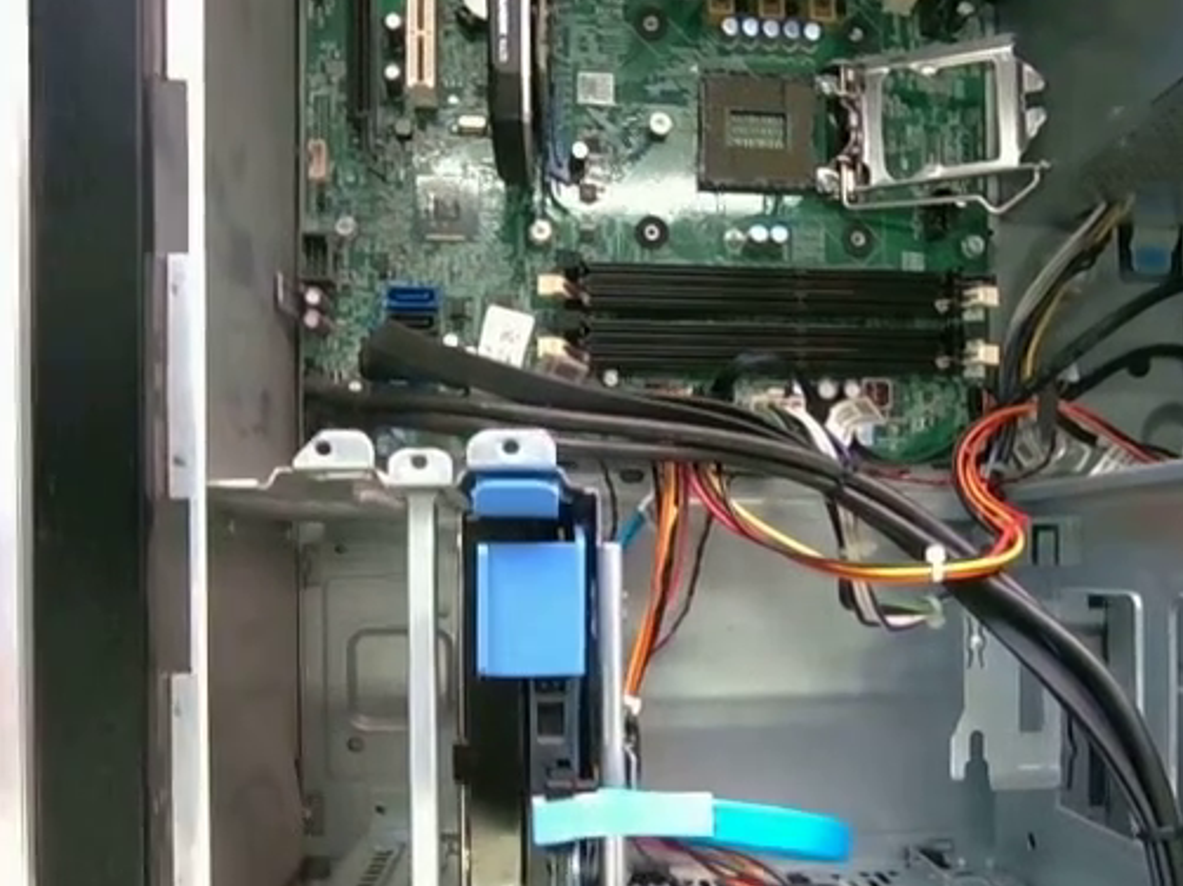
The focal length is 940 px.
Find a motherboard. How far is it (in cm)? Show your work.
Location: (569, 182)
Edge pixels: (302, 226), (988, 226)
Size in pixels = 988 - 302 = 686 px
Actual size ≈ 24.3 cm
Distance = focal length × actual size / size in pixels = 940 × 24.3 / 686 = 33.3 cm
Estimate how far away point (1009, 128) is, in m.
0.317
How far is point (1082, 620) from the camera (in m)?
0.286
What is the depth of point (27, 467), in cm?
15.9
